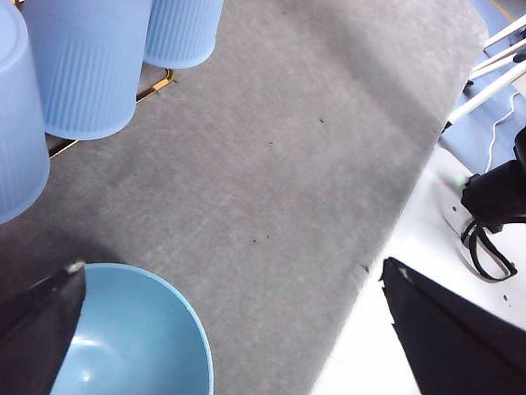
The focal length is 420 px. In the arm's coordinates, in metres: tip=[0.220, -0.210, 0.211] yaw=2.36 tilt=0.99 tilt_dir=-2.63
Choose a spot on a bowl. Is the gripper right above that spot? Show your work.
Bowl: pixel (131, 338)
Going straight down, the gripper lands at: (129, 365)
Offset right in the image ≈ -0.001 m
Offset up in the image ≈ 0.014 m
Image right, in the arm's axes = (cos(yaw), sin(yaw)) = (cos(2.36), sin(2.36)) = (-0.710, 0.704)
Image up, in the arm's axes = (-sin(yaw), cos(yaw)) = (-0.704, -0.710)
Move = offset right × image right + offset up × image up = -0.001 × (-0.710, 0.704) + 0.014 × (-0.704, -0.710) = (-0.009, -0.011) m
Goal = tip + move = (0.220, -0.210) + (-0.009, -0.011) = (0.211, -0.221) m
Length of the move = √((-0.009)² + (-0.011)²) = 0.014 m
Lined up (within 0.02 m)? 0.014 < 0.02, so yes
